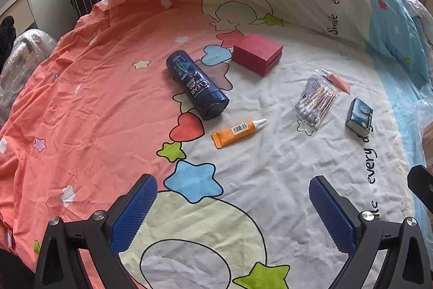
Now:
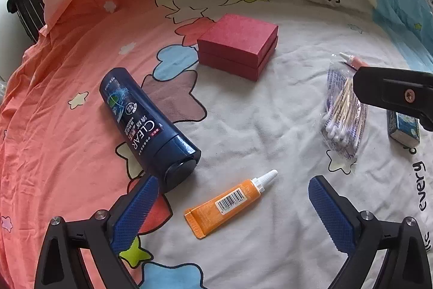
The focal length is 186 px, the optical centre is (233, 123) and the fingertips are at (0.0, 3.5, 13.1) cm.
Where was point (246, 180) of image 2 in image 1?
[250, 120]
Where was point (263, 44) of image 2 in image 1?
[271, 55]
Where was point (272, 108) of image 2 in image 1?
[269, 92]
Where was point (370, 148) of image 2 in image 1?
[328, 127]
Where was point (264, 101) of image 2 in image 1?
[265, 87]
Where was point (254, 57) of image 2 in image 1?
[264, 62]
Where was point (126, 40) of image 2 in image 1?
[180, 33]
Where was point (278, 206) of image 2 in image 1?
[264, 136]
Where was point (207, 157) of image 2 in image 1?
[229, 108]
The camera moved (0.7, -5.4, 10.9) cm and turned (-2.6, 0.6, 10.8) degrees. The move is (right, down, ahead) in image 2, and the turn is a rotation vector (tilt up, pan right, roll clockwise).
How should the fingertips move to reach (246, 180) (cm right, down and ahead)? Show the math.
Match in image 1: (250, 120)
Lens distortion: small
Corrected for the turn = (250, 120) rotated by (2.6, -0.6, -10.8) degrees = (246, 109)
Shift in y = 109 − 180 = -71 px
Pixels from centre = 109 − 123 = -14 px
Depth = (focal length × move down − pixels from centre × move ahead) / shift = (186 × (-5.4) − (-14) × 10.9) / (-71) = (-1004.4 − (-152.6)) / (-71) = -851.8 / (-71) = 12.0 cm
Right of the camera = (x − centre x) × depth / focal length = (246 − 233) × 12.0 / 186 = 0.8 cm
Down from the camera = (y − centre y) × depth / focal length = (180 − 123) × 12.0 / 186 = 3.7 cm
Offset = (right, down, depth) − fingertips = (0.8, 3.7, 12.0) − (0.0, 3.5, 13.1) = (0.8, 0.2, -1.1) cm
Is that point where the fingertips would close? yes
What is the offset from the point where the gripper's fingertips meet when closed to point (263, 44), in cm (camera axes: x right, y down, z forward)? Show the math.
Match in image 1: (271, 55)
Lens distortion: small
Corrected for the turn = (271, 55) rotated by (2.6, -0.6, -10.8) degrees = (255, 40)
Shift in x = 255 − 263 = -8 px, too small to triangulate
Depth ≈ 15.5 cm
Right of the camera ≈ 2.7 cm
Down from the camera ≈ -7.1 cm
Offset = (right, down, depth) − fingertips = (2.7, -7.1, 15.5) − (0.0, 3.5, 13.1) = (2.7, -10.6, 2.4) cm
Is that point where the fingertips would close? no
